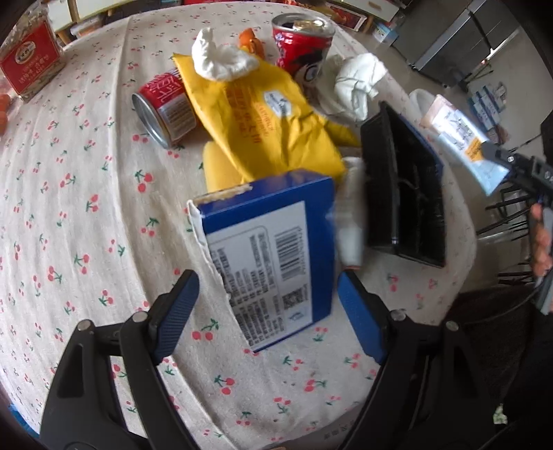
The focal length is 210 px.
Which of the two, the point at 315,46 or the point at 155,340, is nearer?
the point at 155,340

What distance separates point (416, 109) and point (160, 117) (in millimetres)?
364

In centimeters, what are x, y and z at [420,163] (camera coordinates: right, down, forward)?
(15.3, -5.4, 16.7)

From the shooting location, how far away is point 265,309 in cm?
9.6

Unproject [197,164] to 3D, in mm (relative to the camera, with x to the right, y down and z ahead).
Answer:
(-51, -38, 144)

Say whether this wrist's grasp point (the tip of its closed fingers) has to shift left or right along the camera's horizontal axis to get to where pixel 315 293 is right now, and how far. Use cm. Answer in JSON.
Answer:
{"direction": "right", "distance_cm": 2.5}

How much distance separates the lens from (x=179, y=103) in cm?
10.8

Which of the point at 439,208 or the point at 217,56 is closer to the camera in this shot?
the point at 217,56

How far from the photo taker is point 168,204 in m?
0.131

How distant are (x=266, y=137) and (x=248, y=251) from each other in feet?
0.207

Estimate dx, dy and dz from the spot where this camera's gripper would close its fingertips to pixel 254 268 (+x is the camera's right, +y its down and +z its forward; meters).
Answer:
(-0.005, -0.015, -0.048)

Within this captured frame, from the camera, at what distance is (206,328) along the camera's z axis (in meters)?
0.117

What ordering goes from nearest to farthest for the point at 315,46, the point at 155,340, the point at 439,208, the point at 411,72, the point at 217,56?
the point at 155,340, the point at 217,56, the point at 315,46, the point at 439,208, the point at 411,72

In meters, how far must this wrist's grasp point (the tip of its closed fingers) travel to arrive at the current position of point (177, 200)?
0.077

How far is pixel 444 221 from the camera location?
148 mm

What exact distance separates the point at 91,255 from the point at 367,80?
0.246m

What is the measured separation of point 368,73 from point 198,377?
10.09 inches

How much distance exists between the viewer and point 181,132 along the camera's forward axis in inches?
4.85

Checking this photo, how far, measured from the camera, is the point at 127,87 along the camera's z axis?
0.142 m

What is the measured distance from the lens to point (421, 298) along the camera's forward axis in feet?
0.523

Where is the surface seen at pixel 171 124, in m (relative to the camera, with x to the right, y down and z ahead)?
(-0.059, -0.057, 0.111)

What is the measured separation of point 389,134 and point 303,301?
4.60 inches

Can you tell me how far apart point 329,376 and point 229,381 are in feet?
0.247

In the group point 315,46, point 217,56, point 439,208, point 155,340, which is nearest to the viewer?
point 155,340

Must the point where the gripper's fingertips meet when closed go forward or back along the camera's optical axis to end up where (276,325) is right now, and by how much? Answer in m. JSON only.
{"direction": "back", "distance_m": 0.026}

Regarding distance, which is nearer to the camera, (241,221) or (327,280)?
(241,221)

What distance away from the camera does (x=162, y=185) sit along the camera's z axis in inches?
5.24
